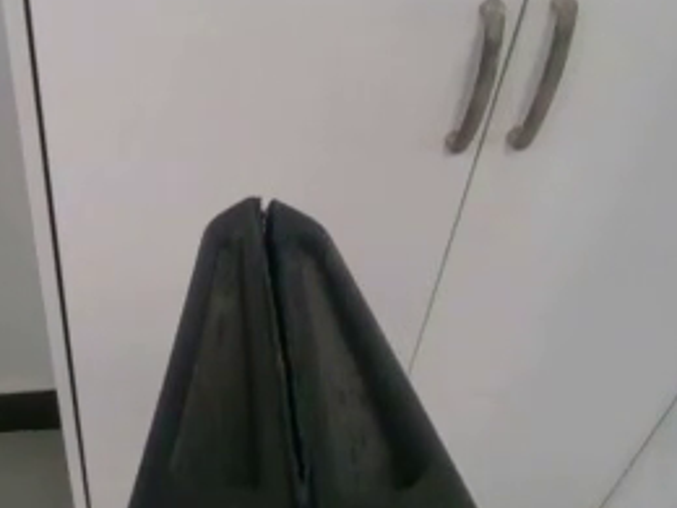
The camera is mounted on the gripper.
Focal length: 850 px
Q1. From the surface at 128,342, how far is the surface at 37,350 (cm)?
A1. 38.4 cm

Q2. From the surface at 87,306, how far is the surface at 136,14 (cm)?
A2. 18.2 cm

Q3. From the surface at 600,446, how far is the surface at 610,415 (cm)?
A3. 4.3 cm

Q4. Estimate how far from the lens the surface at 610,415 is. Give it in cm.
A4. 69.5 cm

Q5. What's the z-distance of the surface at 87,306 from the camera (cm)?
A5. 47.3 cm

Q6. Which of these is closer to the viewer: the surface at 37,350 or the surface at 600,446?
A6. the surface at 600,446

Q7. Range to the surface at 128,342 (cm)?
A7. 50.2 cm

